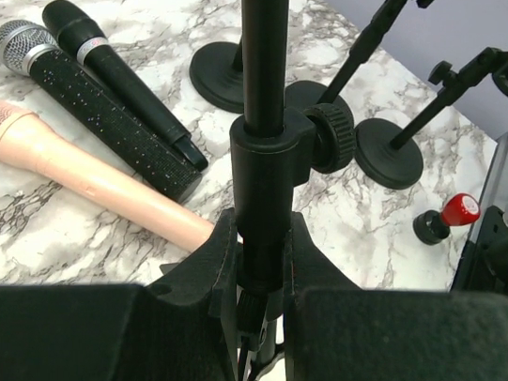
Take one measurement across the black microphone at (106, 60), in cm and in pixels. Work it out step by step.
True size ≈ 20.3 cm
Edges: (46, 6), (190, 136)
Size in pixels = sqrt((190 - 46)^2 + (136 - 6)^2) = 194 px
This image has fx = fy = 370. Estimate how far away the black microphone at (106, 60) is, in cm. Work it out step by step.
Depth = focal length * true size / size in pixels = 370 * 20.3 / 194 = 38.7 cm
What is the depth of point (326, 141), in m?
0.108
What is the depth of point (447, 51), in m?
0.639
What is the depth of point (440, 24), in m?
0.621
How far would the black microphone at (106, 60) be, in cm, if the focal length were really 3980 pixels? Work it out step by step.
Depth = focal length * true size / size in pixels = 3980 * 20.3 / 194 = 416.5 cm
